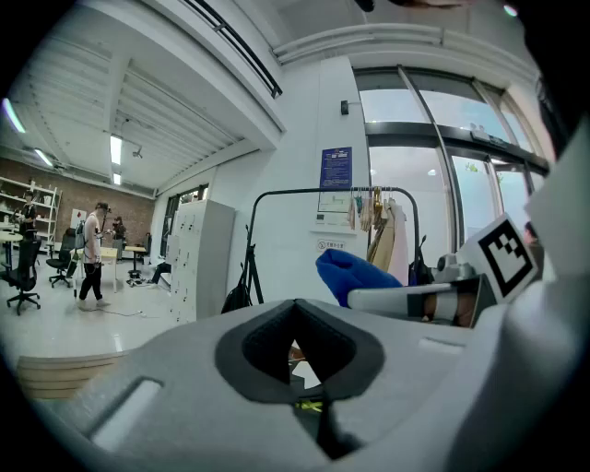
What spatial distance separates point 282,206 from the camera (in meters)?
1.46

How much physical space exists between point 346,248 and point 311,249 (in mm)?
316

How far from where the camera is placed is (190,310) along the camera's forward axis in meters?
1.33

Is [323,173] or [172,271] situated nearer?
[323,173]

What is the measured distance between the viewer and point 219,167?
7.072ft

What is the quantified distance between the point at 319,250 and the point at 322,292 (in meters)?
0.38

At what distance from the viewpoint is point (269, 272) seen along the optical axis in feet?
4.69

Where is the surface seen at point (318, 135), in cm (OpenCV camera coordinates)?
(26.5, -110.2, 135.5)

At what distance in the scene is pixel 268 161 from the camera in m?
1.63

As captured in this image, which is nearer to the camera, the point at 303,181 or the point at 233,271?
the point at 303,181

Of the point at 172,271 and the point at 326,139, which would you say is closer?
the point at 326,139

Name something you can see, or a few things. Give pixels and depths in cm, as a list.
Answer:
- cloth (355, 274): 15.0 cm

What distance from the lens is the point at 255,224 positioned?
1.59 m

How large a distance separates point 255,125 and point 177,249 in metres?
1.84

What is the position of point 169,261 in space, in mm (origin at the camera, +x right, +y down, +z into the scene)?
(-1787, 386, 1565)

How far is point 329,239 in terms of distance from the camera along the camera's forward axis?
1.21 meters

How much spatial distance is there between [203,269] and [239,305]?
816 millimetres

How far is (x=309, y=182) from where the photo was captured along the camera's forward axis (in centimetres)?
133.9
